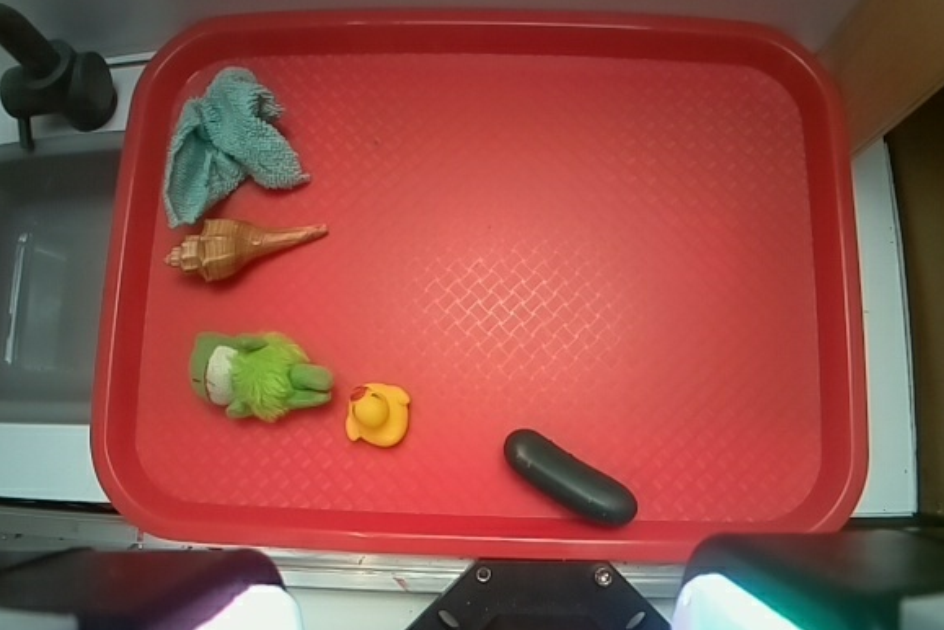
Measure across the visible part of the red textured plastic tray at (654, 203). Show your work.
Physical size ≈ 40.6 cm
Opposite edges: (108, 277), (859, 292)
Size in pixels = sqrt((859 - 108)^2 + (292 - 277)^2) = 751 px
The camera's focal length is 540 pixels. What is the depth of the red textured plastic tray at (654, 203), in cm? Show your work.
Depth = focal length * physical size / size in pixels = 540 * 40.6 / 751 = 29.2 cm
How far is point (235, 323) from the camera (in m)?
0.294
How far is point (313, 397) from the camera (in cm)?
26.8
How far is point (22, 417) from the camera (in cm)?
29.6
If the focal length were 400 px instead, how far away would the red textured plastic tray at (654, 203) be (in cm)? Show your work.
Depth = focal length * physical size / size in pixels = 400 * 40.6 / 751 = 21.6 cm
